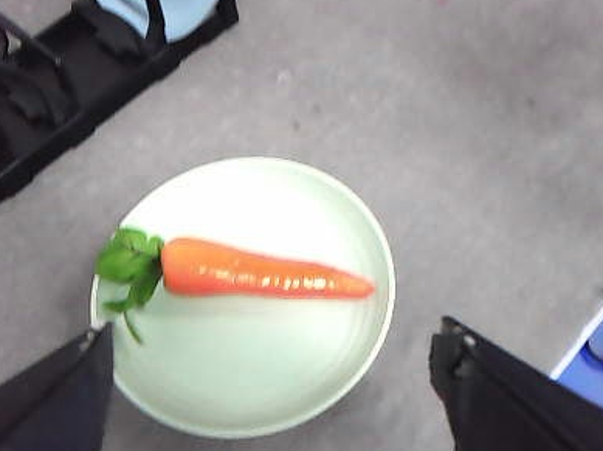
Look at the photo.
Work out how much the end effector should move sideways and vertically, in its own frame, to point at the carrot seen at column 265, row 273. Left: 0.6 centimetres, then down: 13.9 centimetres
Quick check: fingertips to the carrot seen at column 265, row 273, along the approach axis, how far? 31.1 centimetres
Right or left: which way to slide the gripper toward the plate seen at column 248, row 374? Left
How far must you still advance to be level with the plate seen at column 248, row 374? 27.1 centimetres
